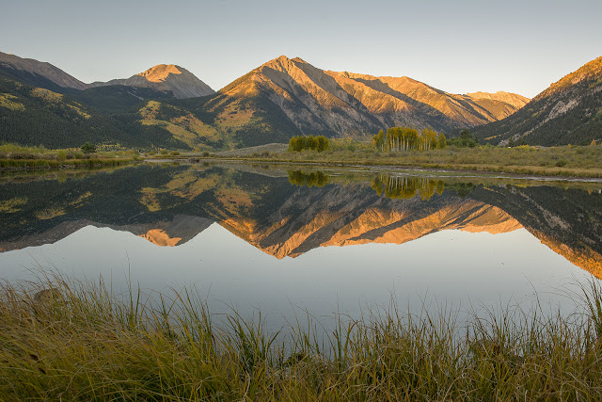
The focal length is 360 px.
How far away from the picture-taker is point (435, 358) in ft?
13.6

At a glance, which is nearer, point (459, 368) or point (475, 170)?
point (459, 368)

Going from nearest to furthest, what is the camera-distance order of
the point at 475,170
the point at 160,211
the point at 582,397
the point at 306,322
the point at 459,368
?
1. the point at 582,397
2. the point at 459,368
3. the point at 306,322
4. the point at 160,211
5. the point at 475,170

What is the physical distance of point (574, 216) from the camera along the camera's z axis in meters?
18.8

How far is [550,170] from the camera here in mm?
46656

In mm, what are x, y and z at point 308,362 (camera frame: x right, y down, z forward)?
(82, 1871, 4148)

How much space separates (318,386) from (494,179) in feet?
148

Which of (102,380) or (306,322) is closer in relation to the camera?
(102,380)

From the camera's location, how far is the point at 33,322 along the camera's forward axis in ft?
13.8

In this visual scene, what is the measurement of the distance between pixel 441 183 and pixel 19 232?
35521 millimetres

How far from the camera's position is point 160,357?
3838 mm

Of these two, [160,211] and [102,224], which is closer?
[102,224]

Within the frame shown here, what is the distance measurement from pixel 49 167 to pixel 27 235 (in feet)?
169

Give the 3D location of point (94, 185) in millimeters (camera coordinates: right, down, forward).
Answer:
(-18582, -1354, 32281)

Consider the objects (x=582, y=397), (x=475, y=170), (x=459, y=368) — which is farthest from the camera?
(x=475, y=170)

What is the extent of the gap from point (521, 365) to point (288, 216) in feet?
53.0

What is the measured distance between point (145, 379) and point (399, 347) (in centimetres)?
280

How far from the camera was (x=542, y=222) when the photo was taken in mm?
17891

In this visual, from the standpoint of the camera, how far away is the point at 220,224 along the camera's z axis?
17.2 meters

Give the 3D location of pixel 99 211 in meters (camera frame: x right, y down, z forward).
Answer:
(-11.14, 0.57, 19.81)

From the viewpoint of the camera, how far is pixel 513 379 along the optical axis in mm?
3828

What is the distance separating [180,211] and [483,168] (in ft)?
160

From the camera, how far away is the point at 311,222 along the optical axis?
1805 centimetres
